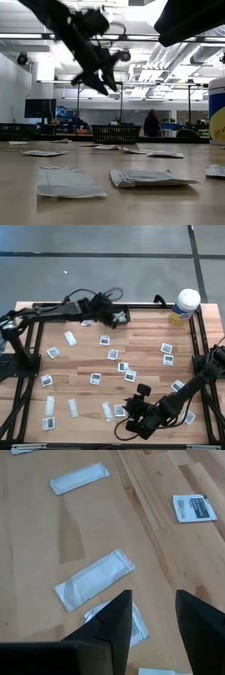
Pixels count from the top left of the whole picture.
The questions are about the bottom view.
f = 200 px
Check: the narrow white strip at <95, 580> lies to the left of the end effector? Yes or no?
Yes.
The narrow white strip at <95, 580> — depth? (Unit: mm)
230 millimeters.
